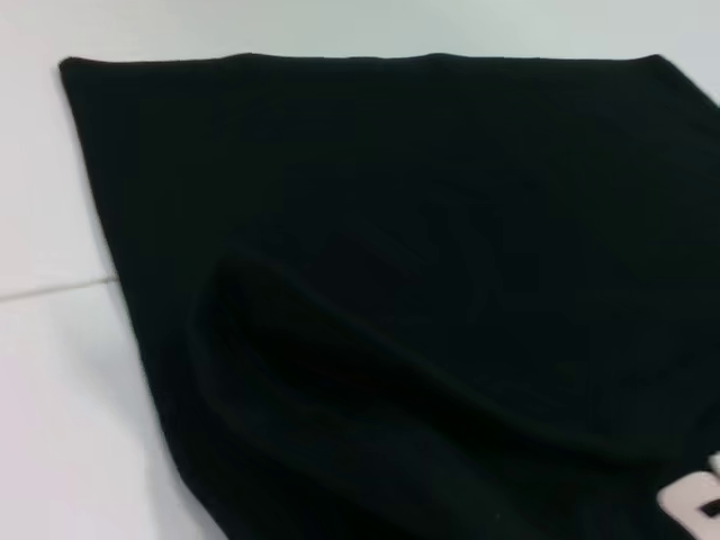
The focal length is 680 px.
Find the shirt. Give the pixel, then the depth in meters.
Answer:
(394, 225), 0.374 meters

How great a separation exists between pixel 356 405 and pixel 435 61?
1.149 ft

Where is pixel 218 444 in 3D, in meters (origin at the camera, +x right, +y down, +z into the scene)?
(-0.049, 0.062, 0.251)

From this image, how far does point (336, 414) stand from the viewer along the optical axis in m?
0.27

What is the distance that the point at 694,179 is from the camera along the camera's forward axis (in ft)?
1.59

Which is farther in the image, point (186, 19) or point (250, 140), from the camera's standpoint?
point (186, 19)

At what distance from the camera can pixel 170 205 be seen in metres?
0.34

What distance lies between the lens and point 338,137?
0.43 metres

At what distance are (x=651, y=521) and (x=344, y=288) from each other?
0.531ft

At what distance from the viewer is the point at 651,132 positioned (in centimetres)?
52.5

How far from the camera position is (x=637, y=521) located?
0.892 feet

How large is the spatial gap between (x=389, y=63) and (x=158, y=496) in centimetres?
37.5

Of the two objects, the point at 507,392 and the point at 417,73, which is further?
the point at 417,73

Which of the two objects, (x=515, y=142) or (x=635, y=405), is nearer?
(x=635, y=405)

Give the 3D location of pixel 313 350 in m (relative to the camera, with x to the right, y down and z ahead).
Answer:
(-0.016, 0.031, 0.278)

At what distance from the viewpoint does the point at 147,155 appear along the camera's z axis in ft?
1.22

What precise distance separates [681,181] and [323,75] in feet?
0.85

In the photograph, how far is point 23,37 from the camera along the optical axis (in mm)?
437
